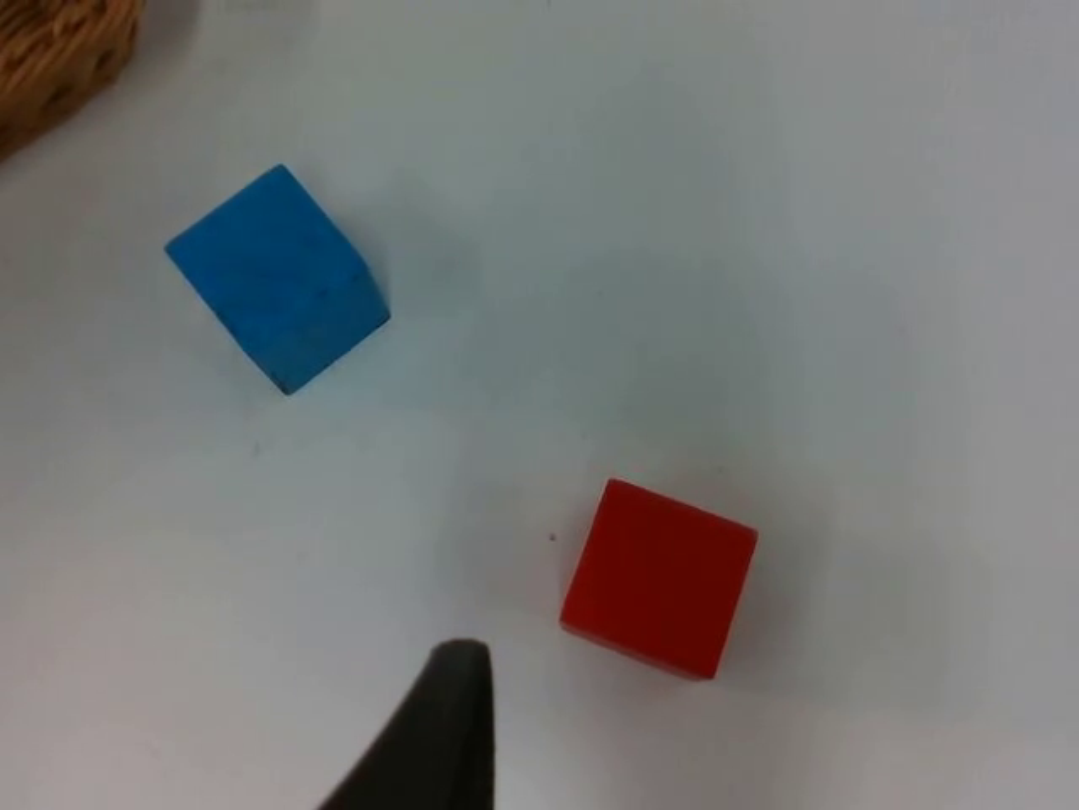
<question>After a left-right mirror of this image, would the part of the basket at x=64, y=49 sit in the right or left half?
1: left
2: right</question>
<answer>2</answer>
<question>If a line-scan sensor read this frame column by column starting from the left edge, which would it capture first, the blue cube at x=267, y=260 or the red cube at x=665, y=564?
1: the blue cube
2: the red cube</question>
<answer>1</answer>
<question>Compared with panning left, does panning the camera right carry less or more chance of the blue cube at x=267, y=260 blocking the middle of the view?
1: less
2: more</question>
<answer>1</answer>
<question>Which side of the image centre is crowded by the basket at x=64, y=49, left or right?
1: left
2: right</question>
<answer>1</answer>
